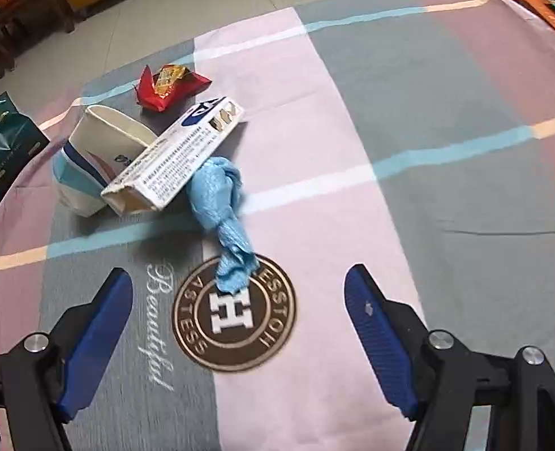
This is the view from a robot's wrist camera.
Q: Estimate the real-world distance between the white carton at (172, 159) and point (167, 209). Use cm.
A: Just about 6.3 cm.
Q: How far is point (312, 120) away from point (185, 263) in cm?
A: That's roughly 15.4 cm.
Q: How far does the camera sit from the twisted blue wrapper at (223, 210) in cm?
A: Maybe 22.1 cm.
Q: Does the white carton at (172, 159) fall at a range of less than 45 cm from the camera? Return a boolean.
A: true
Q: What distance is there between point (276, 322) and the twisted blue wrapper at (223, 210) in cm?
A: About 7.9 cm apart.
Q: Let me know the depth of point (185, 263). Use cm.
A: That's 24.3 cm.
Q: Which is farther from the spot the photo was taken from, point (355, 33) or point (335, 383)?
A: It would be point (355, 33).
